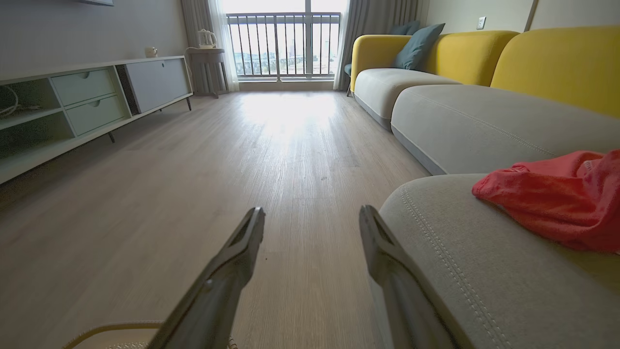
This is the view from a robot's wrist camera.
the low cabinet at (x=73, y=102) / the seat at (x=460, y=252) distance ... 169 cm
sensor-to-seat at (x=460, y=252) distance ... 27 cm
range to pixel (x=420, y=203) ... 36 cm
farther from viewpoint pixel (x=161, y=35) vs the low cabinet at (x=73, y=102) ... Pixel (x=161, y=35)
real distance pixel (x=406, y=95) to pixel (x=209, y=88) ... 263 cm
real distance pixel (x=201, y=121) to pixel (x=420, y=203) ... 208 cm
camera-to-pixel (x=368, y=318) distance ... 55 cm
